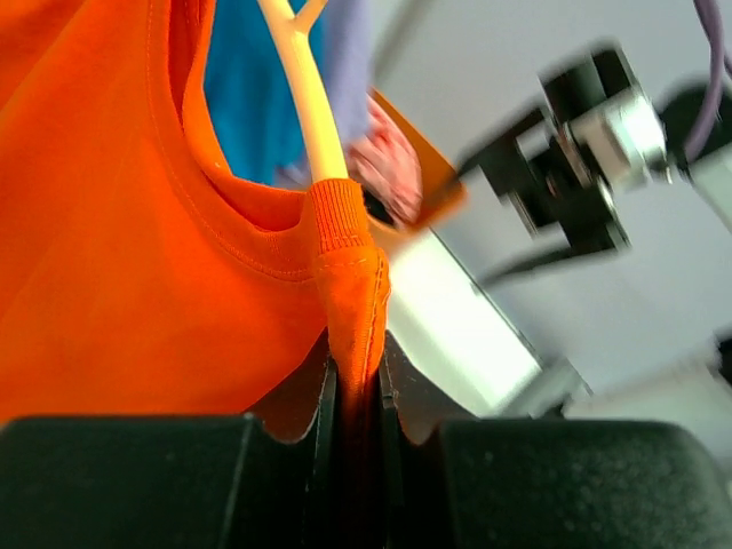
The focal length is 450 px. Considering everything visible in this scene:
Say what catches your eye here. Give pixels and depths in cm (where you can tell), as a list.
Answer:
- ribbed collar (340, 215): 11.8 cm
- hanger (302, 86)

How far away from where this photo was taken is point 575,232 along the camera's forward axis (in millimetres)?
375

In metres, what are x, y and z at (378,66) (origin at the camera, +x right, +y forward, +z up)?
(0.023, 0.977, 0.466)

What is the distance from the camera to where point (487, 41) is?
2.659 ft

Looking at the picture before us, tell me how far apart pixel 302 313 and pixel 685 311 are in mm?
818

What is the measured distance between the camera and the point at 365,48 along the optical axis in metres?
0.394

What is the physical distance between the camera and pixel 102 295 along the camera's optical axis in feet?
0.598

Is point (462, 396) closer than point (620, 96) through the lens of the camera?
No

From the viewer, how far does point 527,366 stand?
844mm

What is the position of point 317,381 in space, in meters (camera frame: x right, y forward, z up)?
(-0.011, 0.094, -0.022)

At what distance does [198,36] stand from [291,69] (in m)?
0.067

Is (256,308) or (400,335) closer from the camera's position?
(256,308)

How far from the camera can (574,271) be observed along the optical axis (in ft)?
2.770

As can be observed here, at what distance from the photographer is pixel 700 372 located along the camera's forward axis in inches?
17.74

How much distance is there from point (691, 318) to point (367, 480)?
84.3 cm

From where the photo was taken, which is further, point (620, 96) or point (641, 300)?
point (641, 300)

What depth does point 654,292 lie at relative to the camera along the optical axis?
30.14 inches

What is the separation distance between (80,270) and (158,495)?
19.1cm
